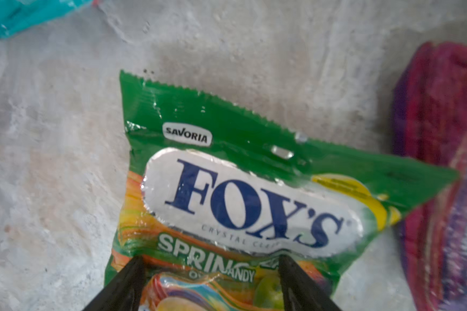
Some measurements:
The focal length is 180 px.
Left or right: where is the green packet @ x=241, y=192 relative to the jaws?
Going by the photo, right.
